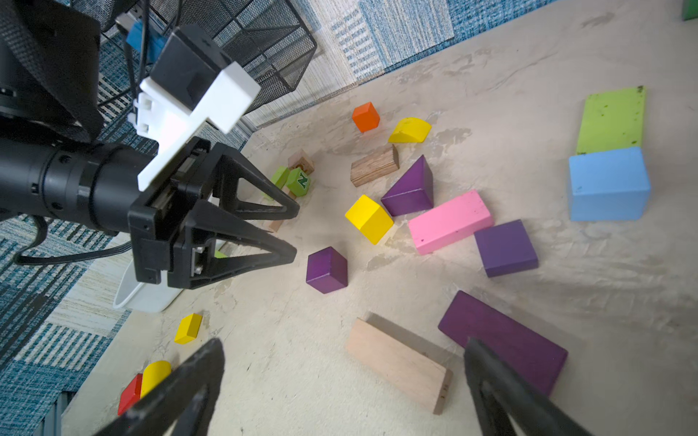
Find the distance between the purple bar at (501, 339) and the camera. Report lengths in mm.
141

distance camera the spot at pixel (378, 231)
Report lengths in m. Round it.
0.24

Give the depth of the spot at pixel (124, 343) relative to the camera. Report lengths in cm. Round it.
47

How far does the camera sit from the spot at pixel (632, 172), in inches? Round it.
5

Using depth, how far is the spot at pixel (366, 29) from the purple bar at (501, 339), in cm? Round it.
48

